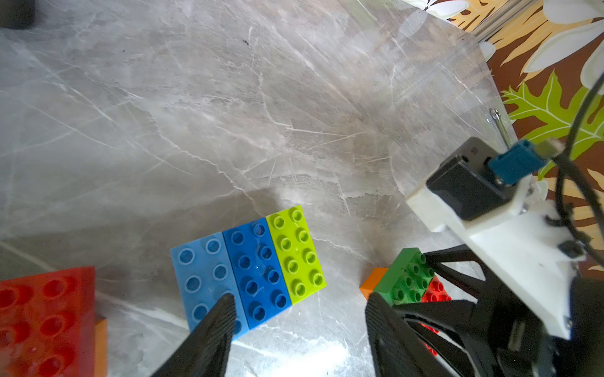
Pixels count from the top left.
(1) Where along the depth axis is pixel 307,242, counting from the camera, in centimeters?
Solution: It's about 16.8 cm away.
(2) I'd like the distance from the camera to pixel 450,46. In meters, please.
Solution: 0.492 m from the camera.
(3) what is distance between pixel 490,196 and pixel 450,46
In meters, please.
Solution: Close to 0.550 m.
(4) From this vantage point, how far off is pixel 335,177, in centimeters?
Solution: Roughly 24.8 cm from the viewpoint.
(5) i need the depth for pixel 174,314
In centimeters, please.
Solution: 15.3 cm, roughly.
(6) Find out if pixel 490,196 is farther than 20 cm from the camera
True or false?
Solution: False
